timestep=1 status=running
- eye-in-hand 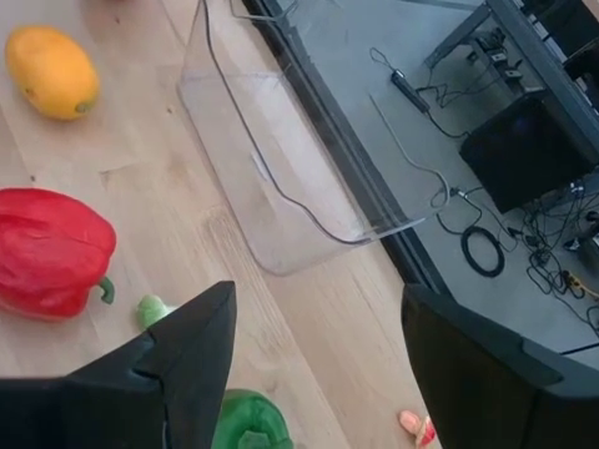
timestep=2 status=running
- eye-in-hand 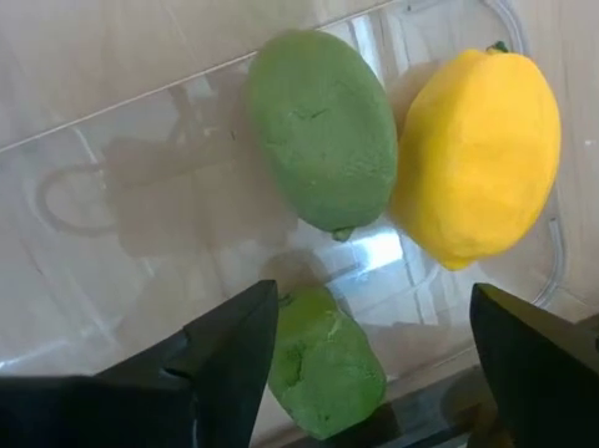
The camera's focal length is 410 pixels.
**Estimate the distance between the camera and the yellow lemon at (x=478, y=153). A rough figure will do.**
Estimated at 0.1 m.

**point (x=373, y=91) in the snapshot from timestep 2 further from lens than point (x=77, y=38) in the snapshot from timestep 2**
No

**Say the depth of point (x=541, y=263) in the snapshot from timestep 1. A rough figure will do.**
2.4 m, roughly.

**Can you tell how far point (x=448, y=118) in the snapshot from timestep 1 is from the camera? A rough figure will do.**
2.5 m from the camera.

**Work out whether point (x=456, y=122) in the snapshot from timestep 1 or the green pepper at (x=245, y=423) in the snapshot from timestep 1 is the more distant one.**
Point (x=456, y=122) in the snapshot from timestep 1 is more distant.

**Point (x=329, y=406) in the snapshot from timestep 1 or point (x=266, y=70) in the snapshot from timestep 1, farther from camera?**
Point (x=266, y=70) in the snapshot from timestep 1.

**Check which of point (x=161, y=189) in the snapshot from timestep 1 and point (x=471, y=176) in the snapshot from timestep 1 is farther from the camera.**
Point (x=471, y=176) in the snapshot from timestep 1 is deeper.

